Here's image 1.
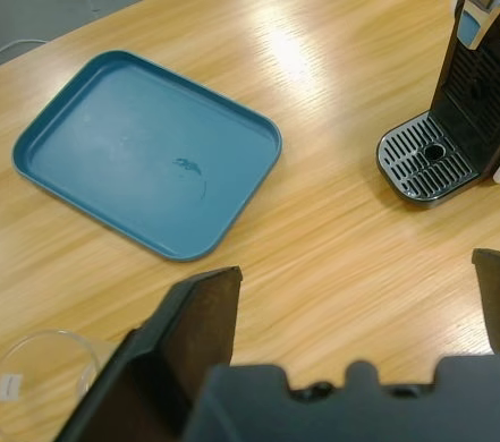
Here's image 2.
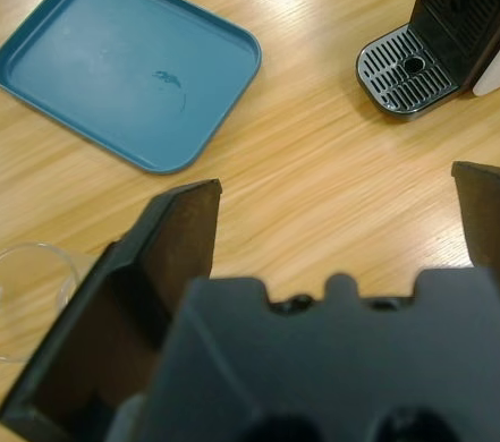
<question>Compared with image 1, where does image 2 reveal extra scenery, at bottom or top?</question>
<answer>bottom</answer>
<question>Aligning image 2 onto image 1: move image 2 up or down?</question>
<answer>down</answer>
